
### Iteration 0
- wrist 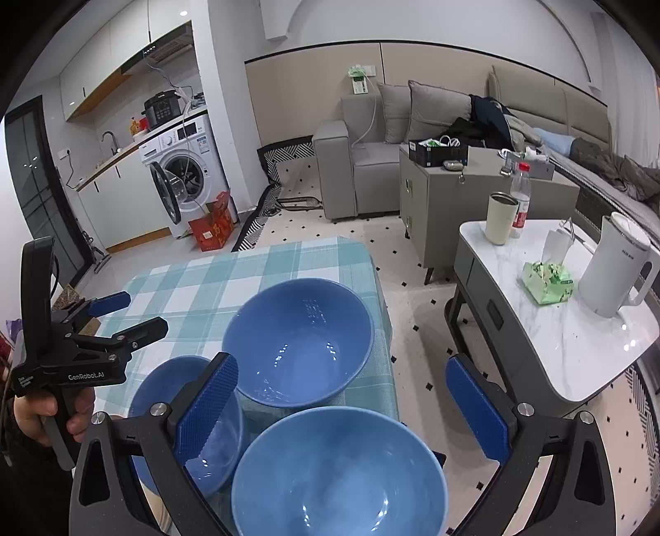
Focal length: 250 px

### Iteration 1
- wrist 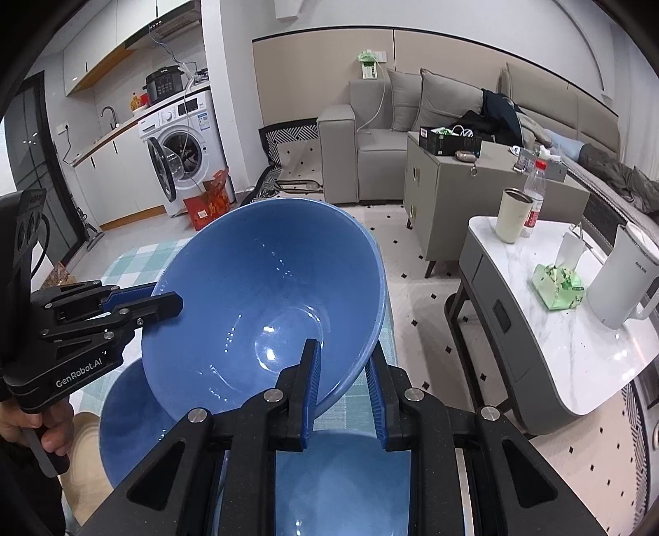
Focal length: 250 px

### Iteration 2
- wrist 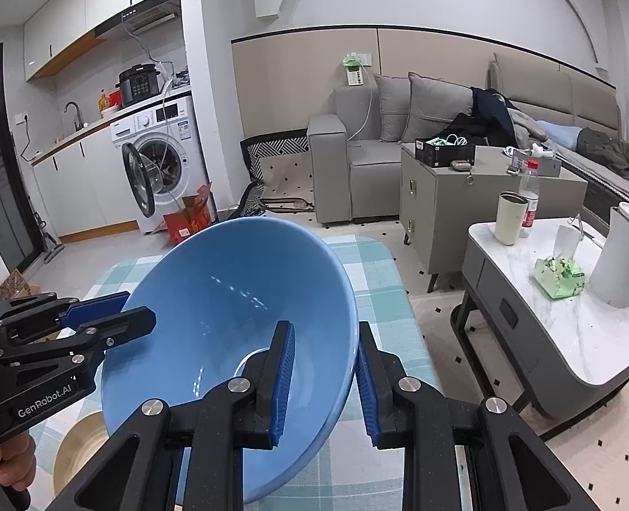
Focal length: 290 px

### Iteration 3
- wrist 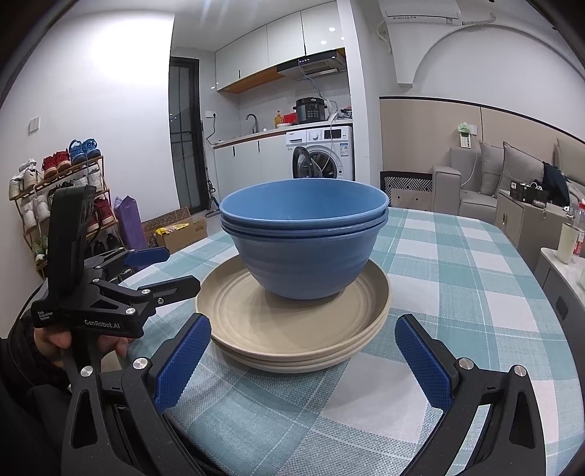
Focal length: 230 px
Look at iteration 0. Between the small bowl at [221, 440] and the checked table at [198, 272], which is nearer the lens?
The small bowl sits closer.

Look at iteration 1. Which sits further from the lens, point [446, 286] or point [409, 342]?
Point [446, 286], by depth.

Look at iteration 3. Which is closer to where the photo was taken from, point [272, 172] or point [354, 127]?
It's point [354, 127].

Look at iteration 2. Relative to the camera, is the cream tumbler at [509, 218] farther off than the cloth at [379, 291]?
Yes

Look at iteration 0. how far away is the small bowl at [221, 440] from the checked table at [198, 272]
Estimated: 0.404 m.

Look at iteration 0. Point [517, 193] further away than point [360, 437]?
Yes

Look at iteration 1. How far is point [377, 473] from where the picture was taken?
I'd say 0.155 m.

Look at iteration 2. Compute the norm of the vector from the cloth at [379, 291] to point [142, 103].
My estimate is 1.789 m.

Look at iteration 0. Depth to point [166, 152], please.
About 1.216 m.

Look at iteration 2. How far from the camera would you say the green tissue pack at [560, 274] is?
It's 0.467 m away.

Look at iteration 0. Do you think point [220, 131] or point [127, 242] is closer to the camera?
That would be point [220, 131].

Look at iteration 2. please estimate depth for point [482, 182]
It's about 0.768 m away.

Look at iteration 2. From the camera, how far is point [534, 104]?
1.562 m or so.

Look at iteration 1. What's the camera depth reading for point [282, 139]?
Somewhere near 1.747 m.

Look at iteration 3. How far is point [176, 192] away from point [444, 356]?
My estimate is 2.000 m.

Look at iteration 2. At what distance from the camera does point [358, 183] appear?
About 1.423 m.

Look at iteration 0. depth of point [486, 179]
0.663 m.

